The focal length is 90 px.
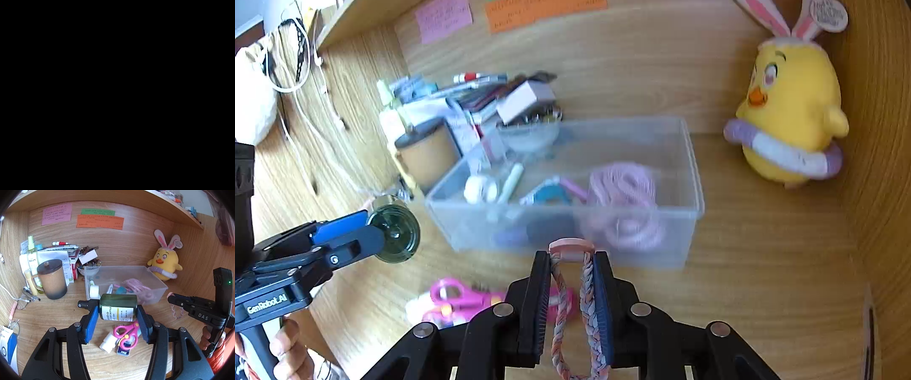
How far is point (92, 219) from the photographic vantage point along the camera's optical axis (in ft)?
0.998

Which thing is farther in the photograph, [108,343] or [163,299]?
[163,299]

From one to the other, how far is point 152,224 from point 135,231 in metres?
0.110

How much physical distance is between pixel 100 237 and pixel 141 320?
1.290ft

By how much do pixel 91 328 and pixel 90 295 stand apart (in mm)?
169

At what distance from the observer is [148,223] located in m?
0.371

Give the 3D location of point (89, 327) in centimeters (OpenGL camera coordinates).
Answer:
(-2.5, -4.0, -7.3)

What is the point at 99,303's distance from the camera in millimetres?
120

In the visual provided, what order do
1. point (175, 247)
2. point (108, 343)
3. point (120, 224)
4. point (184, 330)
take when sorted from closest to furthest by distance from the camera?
1. point (184, 330)
2. point (108, 343)
3. point (120, 224)
4. point (175, 247)

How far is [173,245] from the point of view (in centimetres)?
38.5

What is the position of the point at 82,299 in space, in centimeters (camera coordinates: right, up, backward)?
(-11.4, -5.2, -28.1)

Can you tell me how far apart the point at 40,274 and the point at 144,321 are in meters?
0.271

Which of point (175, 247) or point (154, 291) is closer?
point (154, 291)

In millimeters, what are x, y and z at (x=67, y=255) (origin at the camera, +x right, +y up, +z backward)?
(-162, 94, -248)

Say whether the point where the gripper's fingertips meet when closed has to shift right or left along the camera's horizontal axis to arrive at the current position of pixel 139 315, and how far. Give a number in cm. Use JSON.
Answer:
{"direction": "right", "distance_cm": 2.6}

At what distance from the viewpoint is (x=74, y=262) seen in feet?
0.988

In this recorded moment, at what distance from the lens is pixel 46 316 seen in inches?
7.66

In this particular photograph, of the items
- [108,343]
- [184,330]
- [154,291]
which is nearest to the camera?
[184,330]

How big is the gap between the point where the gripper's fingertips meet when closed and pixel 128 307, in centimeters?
2.5

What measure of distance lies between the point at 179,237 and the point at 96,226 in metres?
0.448

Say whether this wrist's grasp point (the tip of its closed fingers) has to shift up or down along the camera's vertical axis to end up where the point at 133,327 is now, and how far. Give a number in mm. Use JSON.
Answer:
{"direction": "down", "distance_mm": 70}

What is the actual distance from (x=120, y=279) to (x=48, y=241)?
1.280 feet

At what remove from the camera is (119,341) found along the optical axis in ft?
0.519

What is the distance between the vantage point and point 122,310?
111 millimetres

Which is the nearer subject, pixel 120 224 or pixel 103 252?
pixel 120 224

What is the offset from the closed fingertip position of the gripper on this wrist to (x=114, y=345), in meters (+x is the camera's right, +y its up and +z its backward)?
(-0.005, -0.093, -0.026)

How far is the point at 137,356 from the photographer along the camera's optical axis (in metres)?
0.158
